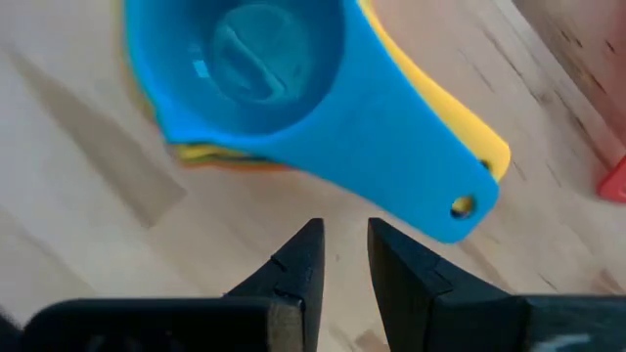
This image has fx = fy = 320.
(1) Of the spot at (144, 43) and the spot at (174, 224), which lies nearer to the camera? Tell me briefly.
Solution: Going with the spot at (144, 43).
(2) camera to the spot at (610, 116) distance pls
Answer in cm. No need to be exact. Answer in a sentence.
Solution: Its depth is about 16 centimetres.
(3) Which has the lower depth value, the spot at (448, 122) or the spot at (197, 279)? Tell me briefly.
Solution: Closer: the spot at (448, 122)
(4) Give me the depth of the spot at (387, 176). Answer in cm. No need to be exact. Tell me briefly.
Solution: Approximately 10 centimetres.
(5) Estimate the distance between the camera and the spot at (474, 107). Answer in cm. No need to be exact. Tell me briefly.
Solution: Maybe 16 centimetres.
